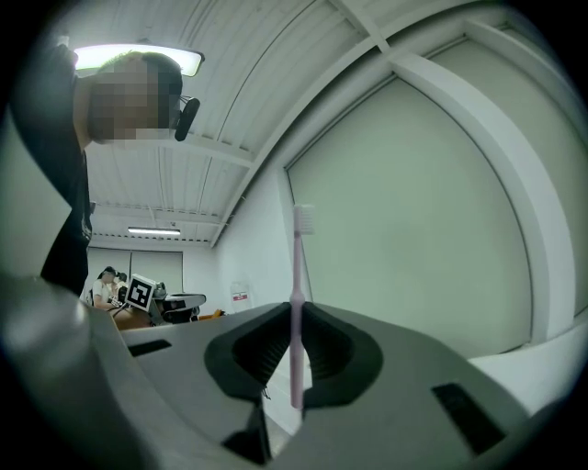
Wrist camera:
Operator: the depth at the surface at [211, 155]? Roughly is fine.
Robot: 1.4 m from the camera.
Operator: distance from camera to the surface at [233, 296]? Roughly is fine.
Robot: 1.7 m, roughly.
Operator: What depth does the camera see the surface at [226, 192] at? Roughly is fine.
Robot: Around 2.4 m.
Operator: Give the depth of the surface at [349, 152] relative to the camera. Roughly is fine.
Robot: 1.0 m from the camera.
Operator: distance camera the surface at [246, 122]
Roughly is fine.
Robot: The depth is 1.3 m.
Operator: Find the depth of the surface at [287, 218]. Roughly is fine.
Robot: That's 1.4 m.
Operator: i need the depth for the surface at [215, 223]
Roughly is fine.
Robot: Approximately 3.0 m.
